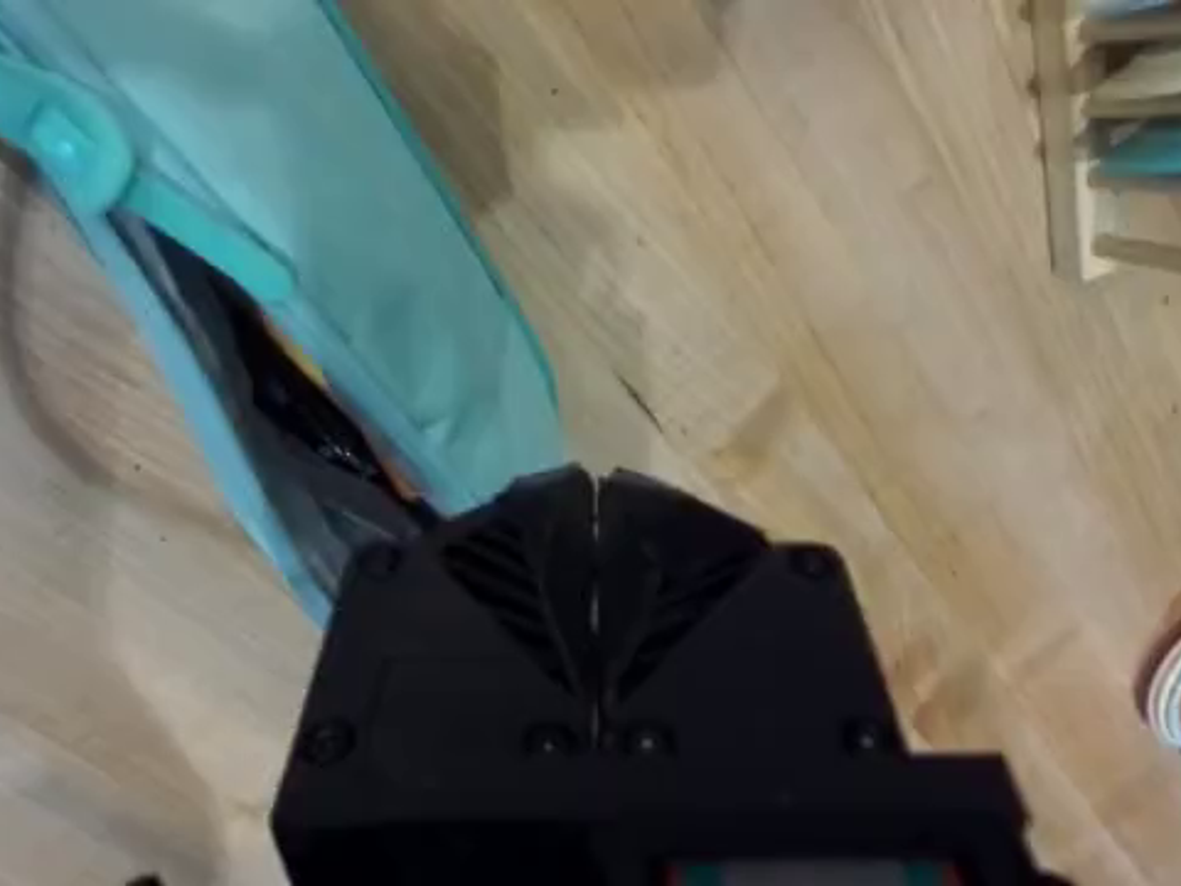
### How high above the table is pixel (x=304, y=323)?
roughly 3.9 inches

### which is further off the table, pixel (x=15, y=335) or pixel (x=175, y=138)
pixel (x=175, y=138)

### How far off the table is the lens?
roughly 11.2 inches

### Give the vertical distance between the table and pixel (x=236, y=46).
roughly 3.0 inches

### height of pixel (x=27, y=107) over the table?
roughly 4.2 inches

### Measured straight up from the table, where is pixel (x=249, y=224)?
roughly 3.9 inches

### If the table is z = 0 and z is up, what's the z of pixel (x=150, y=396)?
roughly 0.0 inches

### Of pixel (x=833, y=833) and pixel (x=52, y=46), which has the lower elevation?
pixel (x=52, y=46)

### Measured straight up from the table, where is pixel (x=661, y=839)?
roughly 9.1 inches

